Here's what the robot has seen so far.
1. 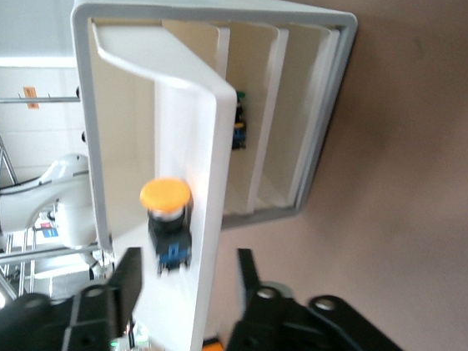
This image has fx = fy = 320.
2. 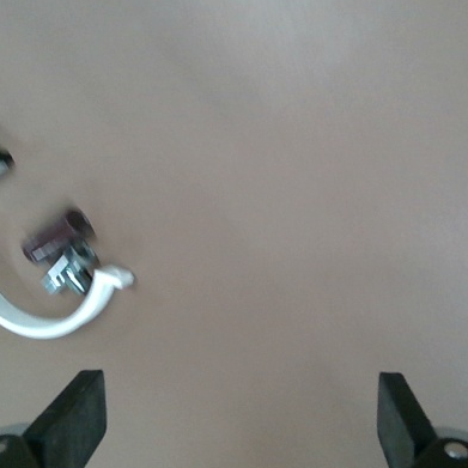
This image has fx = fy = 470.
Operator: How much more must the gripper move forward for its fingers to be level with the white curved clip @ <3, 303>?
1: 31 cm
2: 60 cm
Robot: 1
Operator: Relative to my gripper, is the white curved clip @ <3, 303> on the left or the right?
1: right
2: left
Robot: 2
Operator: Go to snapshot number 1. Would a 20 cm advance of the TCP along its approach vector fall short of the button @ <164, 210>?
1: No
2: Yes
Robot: 1
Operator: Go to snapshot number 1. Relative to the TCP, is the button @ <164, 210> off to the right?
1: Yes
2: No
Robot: 2
